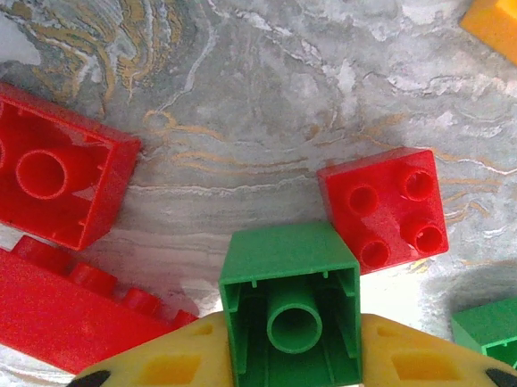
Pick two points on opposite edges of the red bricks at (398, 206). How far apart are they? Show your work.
Physical span ≈ 3.4 cm
Opposite edges: (333, 224), (440, 196)
Span in the image = √((440 − 333)² + (224 − 196)²) = 111 px
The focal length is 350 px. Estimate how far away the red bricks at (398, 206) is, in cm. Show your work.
Depth = focal length × physical span ÷ span in the image = 350 × 3.4 ÷ 111 = 10.7 cm
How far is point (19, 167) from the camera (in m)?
0.089
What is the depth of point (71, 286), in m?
0.090
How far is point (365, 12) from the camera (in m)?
0.107
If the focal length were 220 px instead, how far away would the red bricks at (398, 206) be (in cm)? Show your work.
Depth = focal length × physical span ÷ span in the image = 220 × 3.4 ÷ 111 = 6.7 cm
